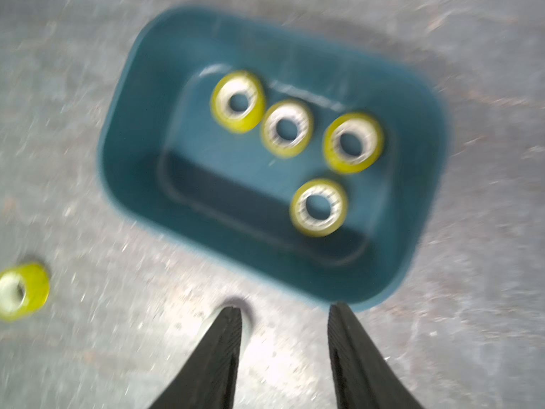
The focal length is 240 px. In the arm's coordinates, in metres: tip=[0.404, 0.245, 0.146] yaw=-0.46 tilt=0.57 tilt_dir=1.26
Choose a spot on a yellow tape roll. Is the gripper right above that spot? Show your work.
Yellow tape roll: at (20, 290)
Where the gripper would land: (298, 268)
Error right in the image ≈ -0.303 m
Error up in the image ≈ -0.035 m
Image right, in the arm's axes = (cos(yaw), sin(yaw)) = (cos(-0.46), sin(-0.46)) = (0.896, -0.444)
Image up, in the arm's axes = (-sin(yaw), cos(yaw)) = (0.444, 0.896)
Move = error right * image right + error up * image up = -0.303 * (0.896, -0.444) + (-0.035) * (0.444, 0.896) = (-0.287, 0.103) m
New position = tip + move = (0.404, 0.245) + (-0.287, 0.103) = (0.117, 0.348) m
Length of the move = sqrt((-0.287)^2 + 0.103^2) = 0.305 m
Lined up (within 0.02 m)? 0.305 >= 0.02, so no
